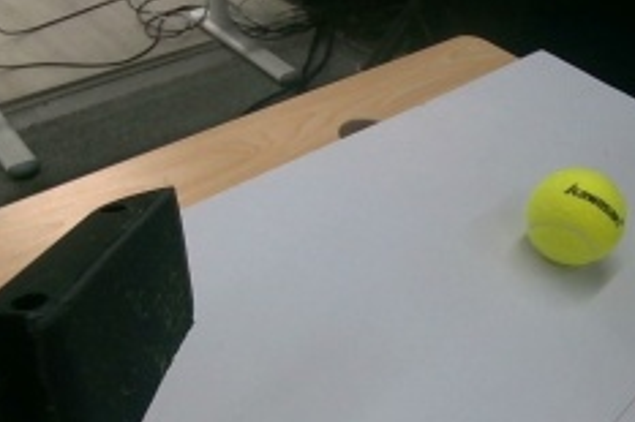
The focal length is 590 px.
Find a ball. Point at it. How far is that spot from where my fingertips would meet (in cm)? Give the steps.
Where the fingertips would meet: at (417, 246), depth ≈ 10.8 cm
Ball: at (579, 216), depth ≈ 37.9 cm
Forward = object depth − fingertip depth = 37.9 − 10.8 = 27.1 cm
Right of the fingertips ≈ 11.5 cm
Down from the fingertips ≈ -3.1 cm
Distance = √(forward² + right² + down²) = √(27.1² + 11.5² + (-3.1)²) = 29.6 cm
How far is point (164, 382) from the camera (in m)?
0.320
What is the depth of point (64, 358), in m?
0.067
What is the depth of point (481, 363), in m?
0.356
